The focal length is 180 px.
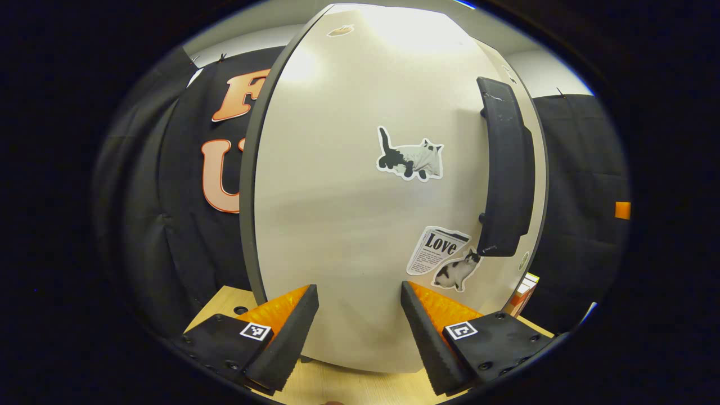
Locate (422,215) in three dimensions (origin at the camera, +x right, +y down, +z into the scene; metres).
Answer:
(0.053, 0.009, 0.147)

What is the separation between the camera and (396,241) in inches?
5.89

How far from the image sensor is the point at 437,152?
0.14 meters

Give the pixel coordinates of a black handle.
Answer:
(506, 174)

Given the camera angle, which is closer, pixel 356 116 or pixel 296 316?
pixel 296 316

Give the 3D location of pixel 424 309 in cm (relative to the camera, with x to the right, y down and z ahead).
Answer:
(4.4, 8.1, 9.8)

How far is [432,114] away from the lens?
136 millimetres

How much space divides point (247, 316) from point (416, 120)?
8.44 inches

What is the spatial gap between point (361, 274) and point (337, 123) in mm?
153

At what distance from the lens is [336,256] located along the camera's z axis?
0.15 meters

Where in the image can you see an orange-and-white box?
(523, 295)

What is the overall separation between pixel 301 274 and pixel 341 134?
14.8 centimetres

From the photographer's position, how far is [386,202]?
5.74 inches

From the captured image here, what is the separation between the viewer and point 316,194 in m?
0.14

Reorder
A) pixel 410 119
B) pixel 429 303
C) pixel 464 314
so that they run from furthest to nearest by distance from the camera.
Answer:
pixel 410 119
pixel 429 303
pixel 464 314

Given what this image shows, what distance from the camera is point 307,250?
0.15m

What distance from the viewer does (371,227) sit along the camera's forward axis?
0.15 meters

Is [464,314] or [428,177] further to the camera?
[428,177]

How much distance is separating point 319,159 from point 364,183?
0.143ft
